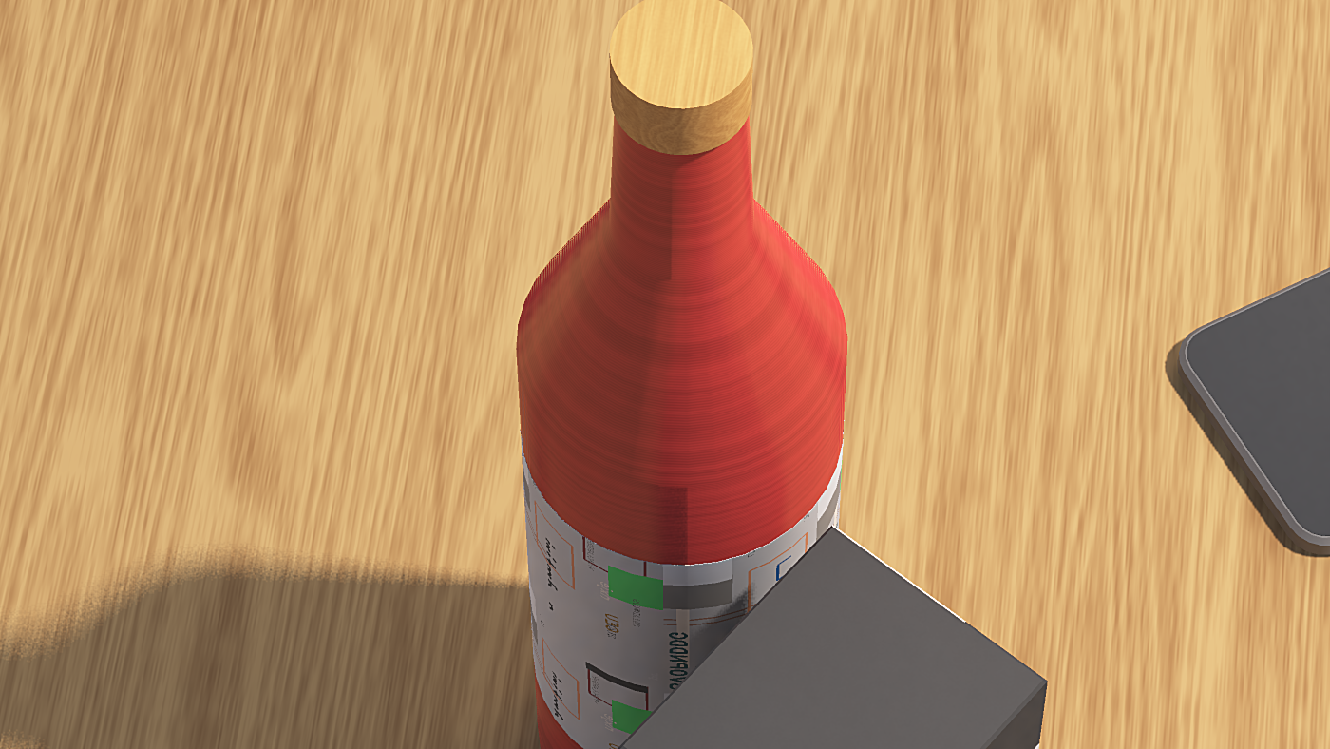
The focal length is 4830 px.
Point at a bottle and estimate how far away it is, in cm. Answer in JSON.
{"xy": [670, 391], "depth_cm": 107.2}
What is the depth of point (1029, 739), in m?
1.103
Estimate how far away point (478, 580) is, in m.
1.288
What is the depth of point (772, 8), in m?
1.386
